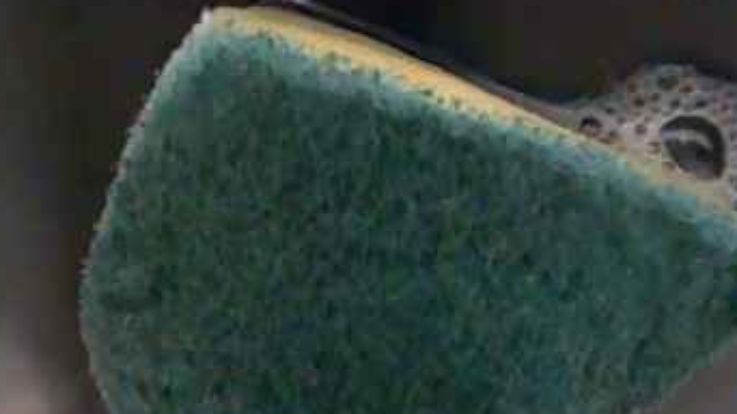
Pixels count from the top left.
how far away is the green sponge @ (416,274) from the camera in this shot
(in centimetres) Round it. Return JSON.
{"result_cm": 7}

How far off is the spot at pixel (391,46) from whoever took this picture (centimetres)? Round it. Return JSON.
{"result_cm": 8}

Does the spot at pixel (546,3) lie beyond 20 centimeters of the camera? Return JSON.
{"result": false}

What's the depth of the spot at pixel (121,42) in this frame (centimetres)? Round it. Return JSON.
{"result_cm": 8}

